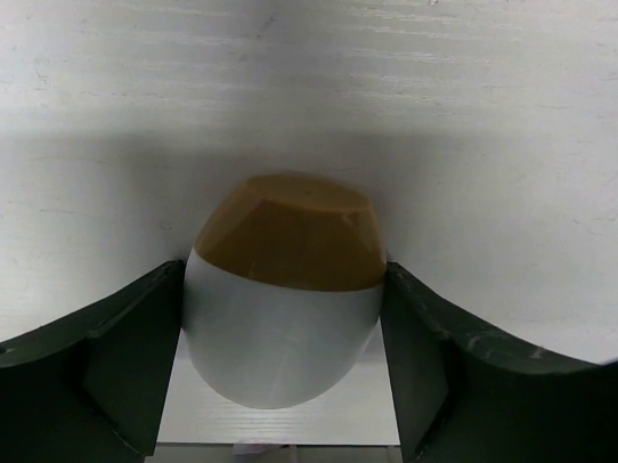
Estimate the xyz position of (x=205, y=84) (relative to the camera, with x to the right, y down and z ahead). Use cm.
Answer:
(-2.6, -3.7, 11.2)

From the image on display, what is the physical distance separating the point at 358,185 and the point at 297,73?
0.123ft

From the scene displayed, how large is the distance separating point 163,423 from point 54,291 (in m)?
0.08

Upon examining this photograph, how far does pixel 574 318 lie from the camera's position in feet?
0.56

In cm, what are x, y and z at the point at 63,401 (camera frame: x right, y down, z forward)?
(-3.4, 2.4, 6.1)

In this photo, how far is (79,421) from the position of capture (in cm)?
6.5

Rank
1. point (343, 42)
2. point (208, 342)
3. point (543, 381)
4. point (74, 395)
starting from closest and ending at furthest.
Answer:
point (543, 381) < point (74, 395) < point (343, 42) < point (208, 342)

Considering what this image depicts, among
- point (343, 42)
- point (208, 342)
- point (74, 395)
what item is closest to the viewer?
point (74, 395)

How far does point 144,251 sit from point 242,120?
5.7 cm

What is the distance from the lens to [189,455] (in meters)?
0.23

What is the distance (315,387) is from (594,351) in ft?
0.40

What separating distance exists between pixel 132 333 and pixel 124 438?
19mm

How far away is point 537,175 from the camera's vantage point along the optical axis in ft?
0.43

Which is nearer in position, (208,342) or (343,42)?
(343,42)

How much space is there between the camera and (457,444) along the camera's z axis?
0.06 m

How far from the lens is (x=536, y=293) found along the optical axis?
162mm

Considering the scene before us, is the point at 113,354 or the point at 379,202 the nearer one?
the point at 113,354

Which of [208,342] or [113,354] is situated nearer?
[113,354]

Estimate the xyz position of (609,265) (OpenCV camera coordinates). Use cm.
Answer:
(10.3, 1.1, 15.5)

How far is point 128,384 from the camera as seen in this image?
0.08 meters

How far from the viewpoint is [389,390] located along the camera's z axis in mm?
99

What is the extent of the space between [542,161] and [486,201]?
0.74 inches

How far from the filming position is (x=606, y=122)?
0.12 meters
